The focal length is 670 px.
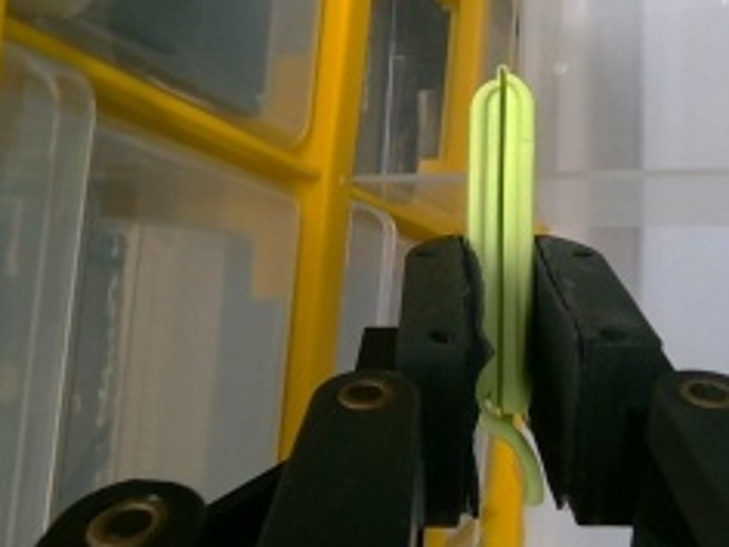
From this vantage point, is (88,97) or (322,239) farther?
(322,239)

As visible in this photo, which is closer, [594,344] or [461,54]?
[594,344]

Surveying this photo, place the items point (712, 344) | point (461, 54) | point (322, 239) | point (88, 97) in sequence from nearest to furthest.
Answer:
point (88, 97) < point (322, 239) < point (461, 54) < point (712, 344)

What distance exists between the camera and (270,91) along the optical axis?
15.2 centimetres

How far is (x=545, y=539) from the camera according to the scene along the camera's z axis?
33.1 centimetres

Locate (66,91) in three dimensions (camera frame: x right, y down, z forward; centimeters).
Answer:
(-3.8, -2.4, 9.4)

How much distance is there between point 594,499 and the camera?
0.08m

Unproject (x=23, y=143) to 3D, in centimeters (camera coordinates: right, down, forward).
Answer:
(-4.2, -1.6, 9.0)

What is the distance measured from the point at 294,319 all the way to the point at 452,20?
6.10 inches

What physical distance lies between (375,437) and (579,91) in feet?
1.05

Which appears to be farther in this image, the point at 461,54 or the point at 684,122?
the point at 684,122

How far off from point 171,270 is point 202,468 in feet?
0.13

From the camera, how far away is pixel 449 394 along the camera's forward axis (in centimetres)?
8.0

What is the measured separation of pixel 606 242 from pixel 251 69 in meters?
0.24

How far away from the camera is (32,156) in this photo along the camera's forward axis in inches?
3.56

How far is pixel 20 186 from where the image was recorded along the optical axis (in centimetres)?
8.9

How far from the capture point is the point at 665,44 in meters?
0.33

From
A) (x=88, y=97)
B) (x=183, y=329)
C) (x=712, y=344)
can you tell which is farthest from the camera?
(x=712, y=344)

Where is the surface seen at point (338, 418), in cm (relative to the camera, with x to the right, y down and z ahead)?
(-0.3, 1.6, 7.2)

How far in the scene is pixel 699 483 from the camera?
0.195ft

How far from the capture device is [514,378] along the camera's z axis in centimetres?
9.7

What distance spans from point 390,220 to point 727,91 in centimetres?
22.8

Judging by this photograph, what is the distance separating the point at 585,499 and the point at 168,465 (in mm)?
84
